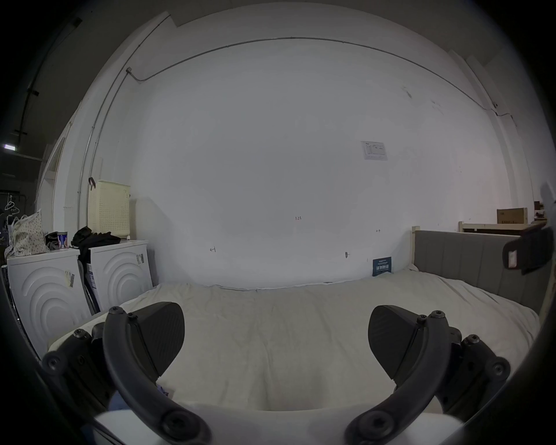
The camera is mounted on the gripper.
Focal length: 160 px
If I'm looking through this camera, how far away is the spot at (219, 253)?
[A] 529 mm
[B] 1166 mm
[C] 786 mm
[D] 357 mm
[B] 1166 mm
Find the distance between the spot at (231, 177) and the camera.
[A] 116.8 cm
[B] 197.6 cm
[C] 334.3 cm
[A] 116.8 cm
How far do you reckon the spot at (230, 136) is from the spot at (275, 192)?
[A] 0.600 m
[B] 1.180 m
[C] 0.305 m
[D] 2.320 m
[A] 0.600 m
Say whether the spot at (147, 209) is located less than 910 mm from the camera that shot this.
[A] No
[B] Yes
[A] No
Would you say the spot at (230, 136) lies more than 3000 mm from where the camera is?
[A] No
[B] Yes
[A] No
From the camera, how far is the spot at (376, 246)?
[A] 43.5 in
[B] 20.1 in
[A] 43.5 in
